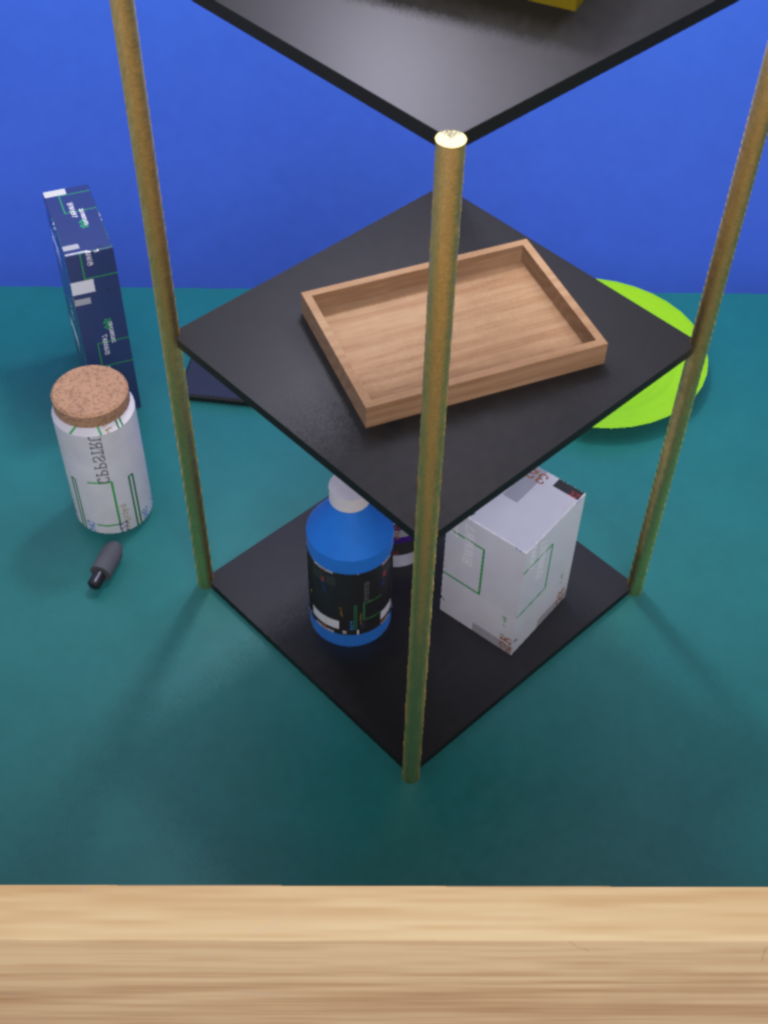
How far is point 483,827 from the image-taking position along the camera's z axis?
0.901m

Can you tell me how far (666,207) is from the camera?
4.970 ft

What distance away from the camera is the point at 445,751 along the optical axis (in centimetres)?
94.1

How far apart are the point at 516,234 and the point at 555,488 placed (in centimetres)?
18.8

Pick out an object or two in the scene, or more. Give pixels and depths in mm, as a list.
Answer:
- box [90,282]: 1057 mm

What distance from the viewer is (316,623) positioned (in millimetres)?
993

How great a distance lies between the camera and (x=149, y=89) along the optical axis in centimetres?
139.6

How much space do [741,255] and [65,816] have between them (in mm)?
1087

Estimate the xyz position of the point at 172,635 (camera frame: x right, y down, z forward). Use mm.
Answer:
(-168, 98, 1007)

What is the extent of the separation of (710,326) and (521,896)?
0.484 m

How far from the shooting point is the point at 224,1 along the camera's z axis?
1.983 ft

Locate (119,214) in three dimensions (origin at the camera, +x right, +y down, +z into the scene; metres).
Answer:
(-0.318, -0.357, 1.519)

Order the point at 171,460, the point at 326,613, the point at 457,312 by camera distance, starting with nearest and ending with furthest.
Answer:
1. the point at 457,312
2. the point at 326,613
3. the point at 171,460

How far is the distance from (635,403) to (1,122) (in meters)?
0.786

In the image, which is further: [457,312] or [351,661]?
[351,661]

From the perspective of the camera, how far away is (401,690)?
96.7 cm

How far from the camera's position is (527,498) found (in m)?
0.930

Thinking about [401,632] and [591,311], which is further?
[401,632]
